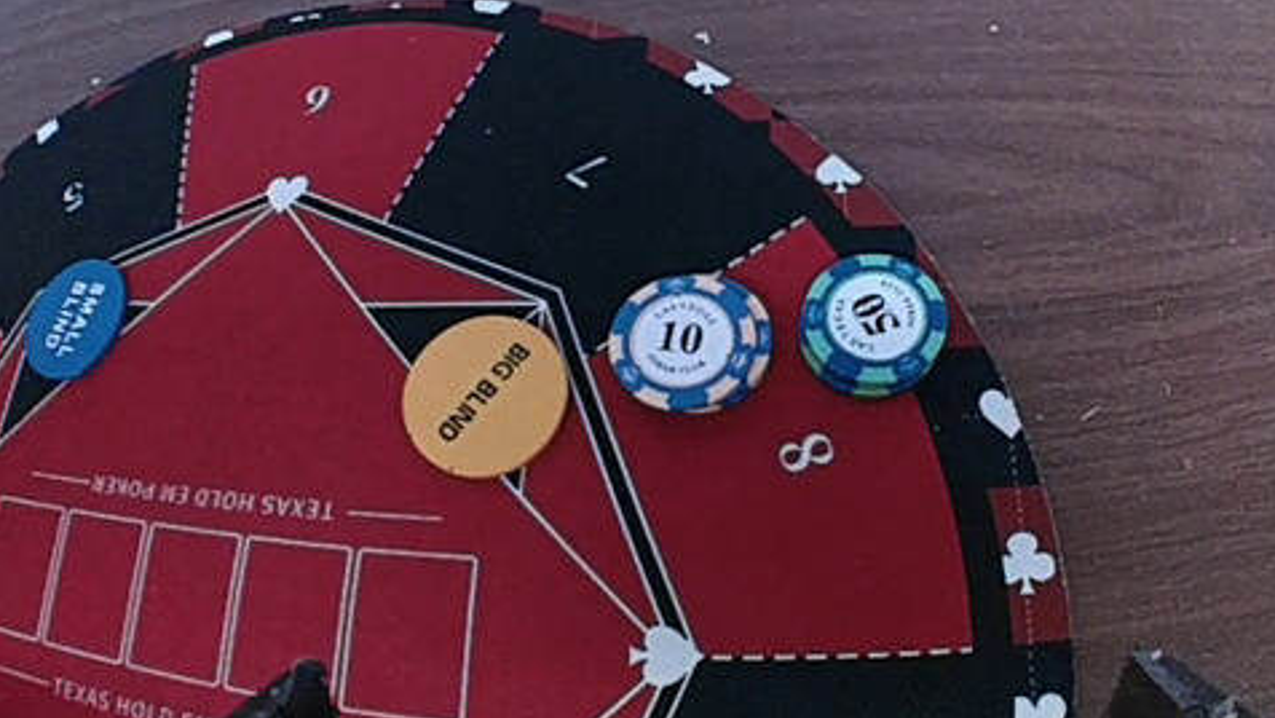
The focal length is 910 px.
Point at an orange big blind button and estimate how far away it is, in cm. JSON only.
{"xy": [486, 392], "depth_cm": 24.6}
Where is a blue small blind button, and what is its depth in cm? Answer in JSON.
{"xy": [79, 317], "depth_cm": 27.0}
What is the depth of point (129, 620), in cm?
21.5
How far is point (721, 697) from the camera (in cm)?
20.2
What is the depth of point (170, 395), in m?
0.256
